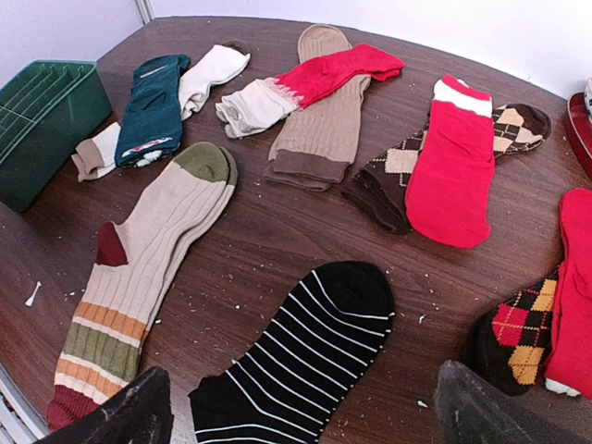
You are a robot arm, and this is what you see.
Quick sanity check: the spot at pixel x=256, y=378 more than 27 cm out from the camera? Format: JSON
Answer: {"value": false}
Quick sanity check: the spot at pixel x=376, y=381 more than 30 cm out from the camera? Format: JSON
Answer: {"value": false}
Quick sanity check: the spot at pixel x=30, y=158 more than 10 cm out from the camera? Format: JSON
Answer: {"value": true}
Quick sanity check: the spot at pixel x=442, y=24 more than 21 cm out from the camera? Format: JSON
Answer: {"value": true}
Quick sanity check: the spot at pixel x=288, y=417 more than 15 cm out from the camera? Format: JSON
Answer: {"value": true}
